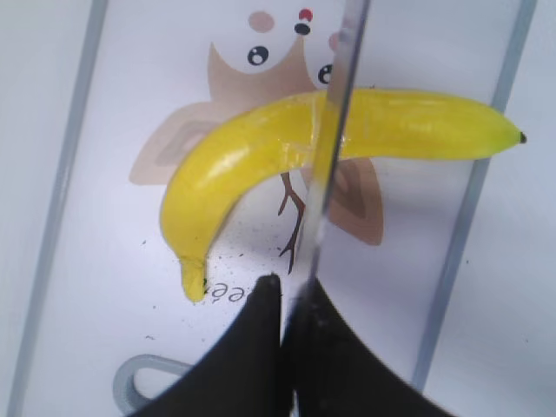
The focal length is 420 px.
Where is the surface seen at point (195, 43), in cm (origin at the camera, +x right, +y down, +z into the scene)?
(-4.4, -8.0, 22.3)

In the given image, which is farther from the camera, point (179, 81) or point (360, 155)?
point (179, 81)

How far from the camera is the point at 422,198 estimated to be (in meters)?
0.231

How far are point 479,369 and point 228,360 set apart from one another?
0.717ft

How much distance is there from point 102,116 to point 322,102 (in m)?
0.118

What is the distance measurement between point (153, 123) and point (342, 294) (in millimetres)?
138

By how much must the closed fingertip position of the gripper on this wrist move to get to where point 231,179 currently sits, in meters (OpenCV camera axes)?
(-0.025, -0.040, 0.080)

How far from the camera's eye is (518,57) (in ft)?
0.748

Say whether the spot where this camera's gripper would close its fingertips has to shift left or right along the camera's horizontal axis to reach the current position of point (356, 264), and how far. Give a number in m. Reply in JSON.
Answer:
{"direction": "right", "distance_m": 0.039}

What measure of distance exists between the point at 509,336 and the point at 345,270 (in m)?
0.102

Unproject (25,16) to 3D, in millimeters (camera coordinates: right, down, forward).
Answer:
(-133, -94, 225)

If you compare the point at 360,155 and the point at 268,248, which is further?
the point at 268,248

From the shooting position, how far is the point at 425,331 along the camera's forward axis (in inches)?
9.33

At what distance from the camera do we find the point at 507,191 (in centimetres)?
23.6

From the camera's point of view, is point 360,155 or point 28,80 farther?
point 28,80

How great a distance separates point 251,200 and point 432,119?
0.099 meters

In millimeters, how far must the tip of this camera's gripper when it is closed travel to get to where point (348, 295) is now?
122

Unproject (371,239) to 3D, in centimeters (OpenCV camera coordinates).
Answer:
(4.9, 2.4, 23.2)

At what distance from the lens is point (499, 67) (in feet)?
0.748

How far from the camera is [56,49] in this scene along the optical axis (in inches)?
8.90

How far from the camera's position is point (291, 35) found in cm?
22.3

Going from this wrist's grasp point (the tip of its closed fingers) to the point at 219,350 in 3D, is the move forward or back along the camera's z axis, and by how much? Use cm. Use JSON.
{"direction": "back", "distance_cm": 4.0}

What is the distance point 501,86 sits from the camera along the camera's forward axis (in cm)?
22.9

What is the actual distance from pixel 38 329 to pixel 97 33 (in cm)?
16.4

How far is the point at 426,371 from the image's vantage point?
0.239m
